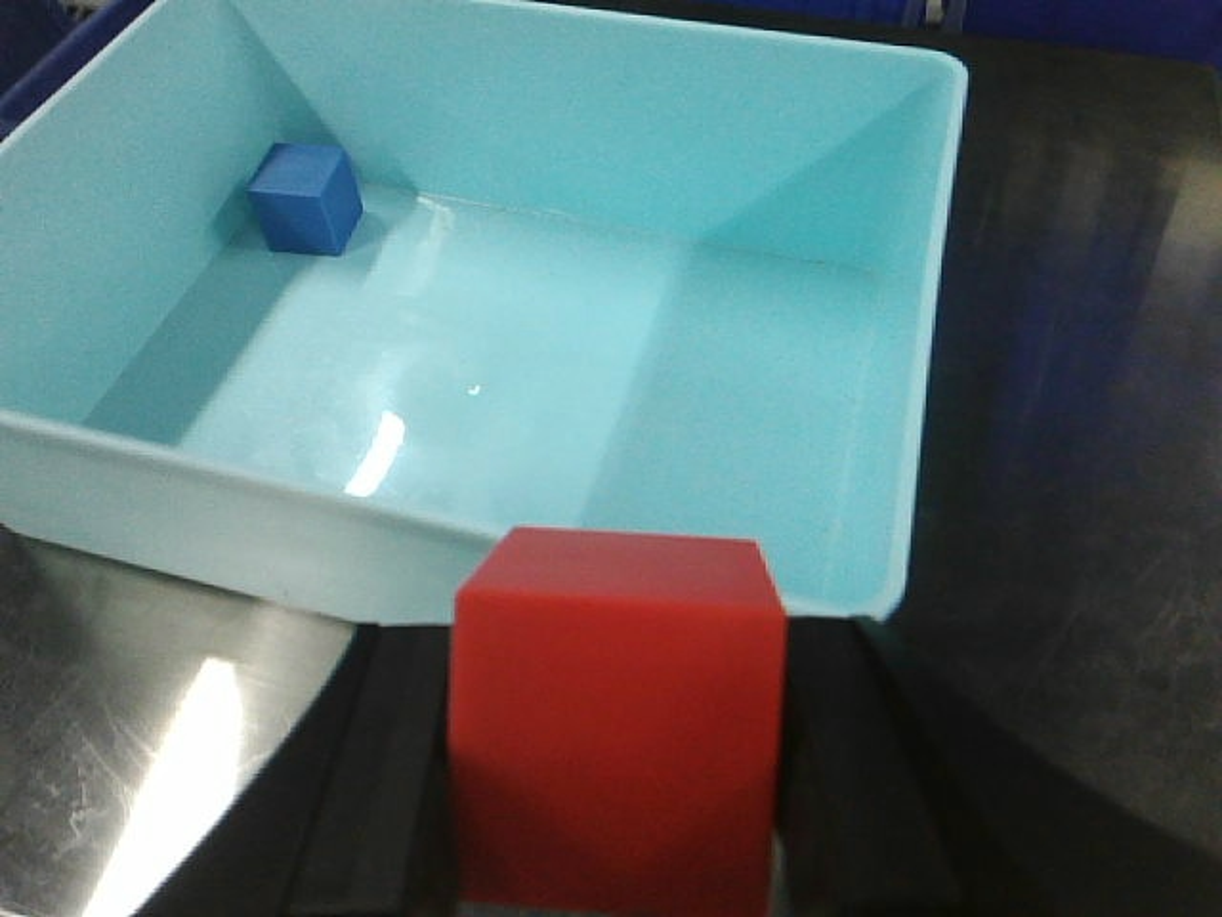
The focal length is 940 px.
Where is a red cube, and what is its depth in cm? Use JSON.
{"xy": [617, 715], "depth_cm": 9.4}
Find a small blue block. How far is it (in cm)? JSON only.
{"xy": [306, 201], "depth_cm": 41.6}
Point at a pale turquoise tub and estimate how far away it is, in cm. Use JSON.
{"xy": [516, 363], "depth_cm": 39.6}
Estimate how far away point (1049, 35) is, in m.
0.577
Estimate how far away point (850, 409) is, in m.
0.377
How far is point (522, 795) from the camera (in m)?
0.095
